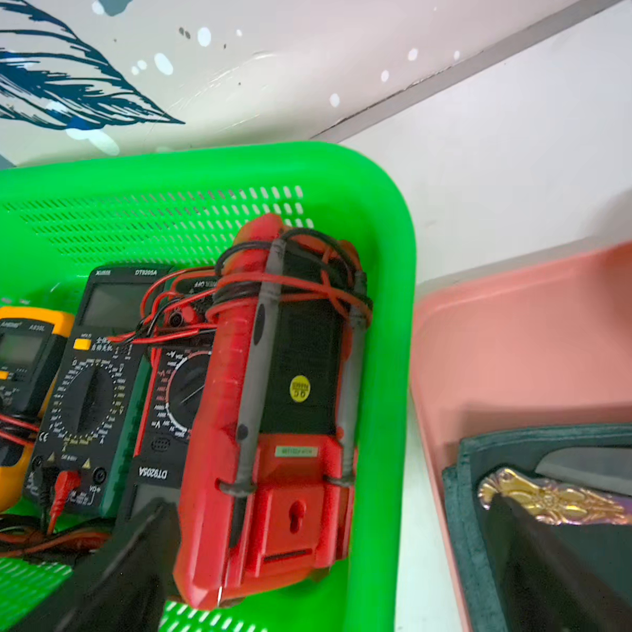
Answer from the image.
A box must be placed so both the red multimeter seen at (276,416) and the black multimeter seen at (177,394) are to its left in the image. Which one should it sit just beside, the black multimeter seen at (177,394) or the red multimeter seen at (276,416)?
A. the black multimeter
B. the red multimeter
B. the red multimeter

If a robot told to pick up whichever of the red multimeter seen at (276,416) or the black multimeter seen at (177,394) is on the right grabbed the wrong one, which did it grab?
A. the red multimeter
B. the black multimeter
B. the black multimeter

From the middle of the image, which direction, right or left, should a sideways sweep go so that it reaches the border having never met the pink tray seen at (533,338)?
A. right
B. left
B. left

